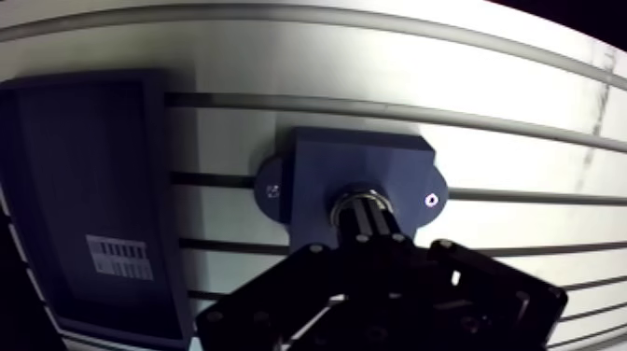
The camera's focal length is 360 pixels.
farther target (the bearing located at 350,198, the screw located at 273,193)	the screw
camera range to the housing located at 317,159	18 centimeters
closest between the surface at 222,280 and the surface at 313,162	the surface at 313,162
the surface at 420,21 or the surface at 268,245 nearer camera	the surface at 420,21
distance from camera to the surface at 273,51	18 centimeters
the surface at 30,78 observed depth	18 centimeters
viewer distance to the surface at 557,77	18 centimeters
